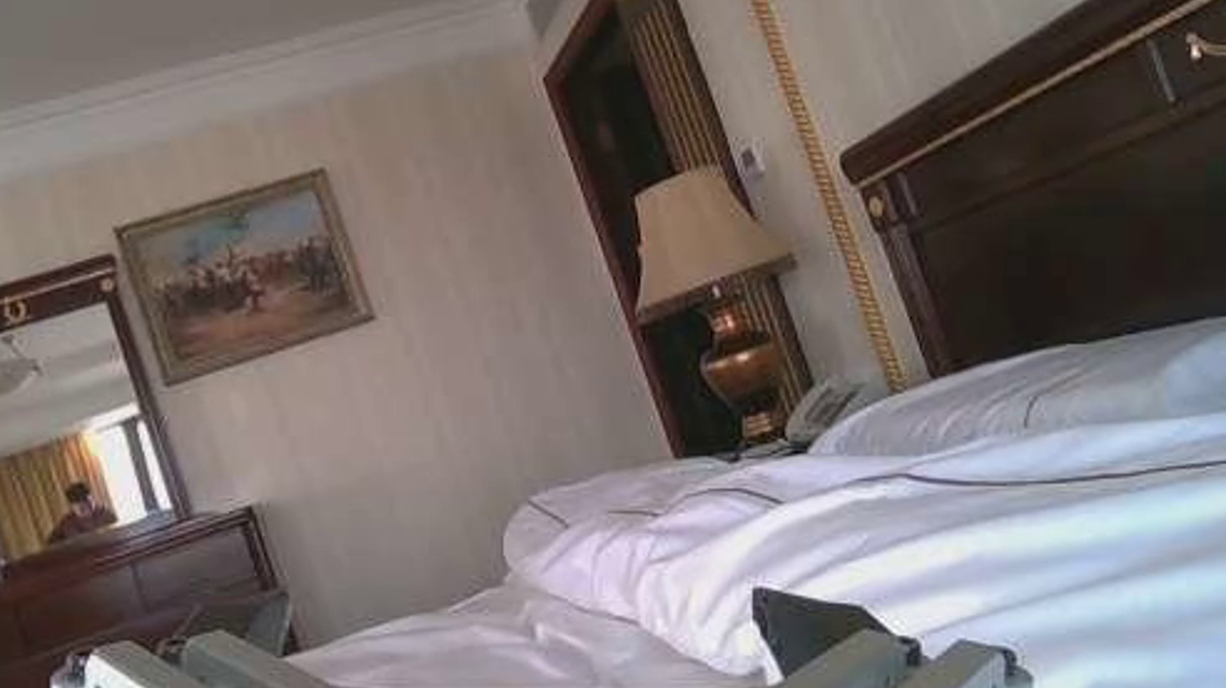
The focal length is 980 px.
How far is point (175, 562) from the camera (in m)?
2.983
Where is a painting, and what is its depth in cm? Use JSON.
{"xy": [247, 275], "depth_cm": 355.1}
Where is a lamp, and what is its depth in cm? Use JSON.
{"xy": [701, 240], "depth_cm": 243.0}
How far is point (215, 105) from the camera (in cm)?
359.9
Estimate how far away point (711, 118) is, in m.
2.684
